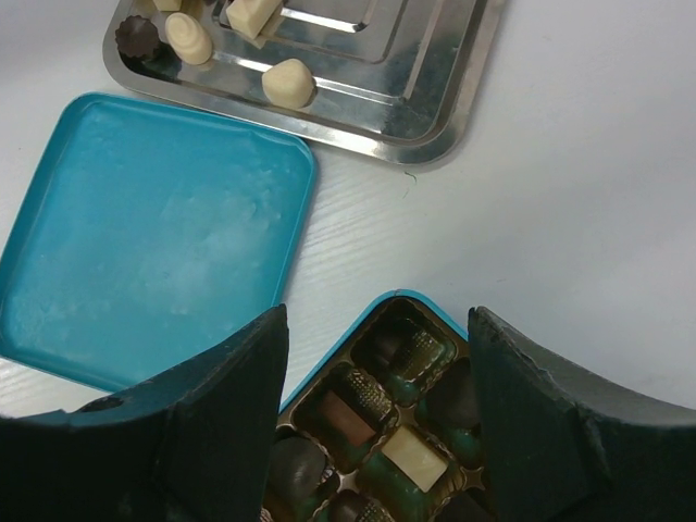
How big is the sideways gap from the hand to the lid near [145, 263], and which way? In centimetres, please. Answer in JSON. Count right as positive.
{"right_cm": -15.3}
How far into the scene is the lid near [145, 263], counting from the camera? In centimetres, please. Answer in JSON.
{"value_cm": 30.5}
